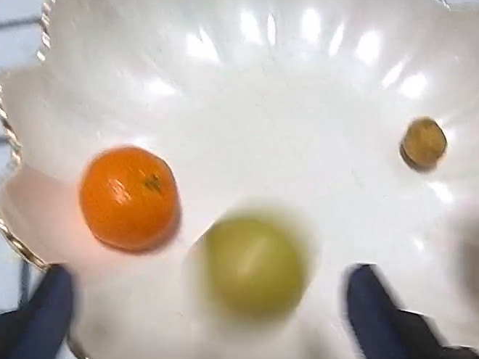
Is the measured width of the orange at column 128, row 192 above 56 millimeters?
no

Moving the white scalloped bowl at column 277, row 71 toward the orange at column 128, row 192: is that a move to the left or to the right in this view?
left

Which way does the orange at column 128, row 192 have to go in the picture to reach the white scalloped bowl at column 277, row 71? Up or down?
up

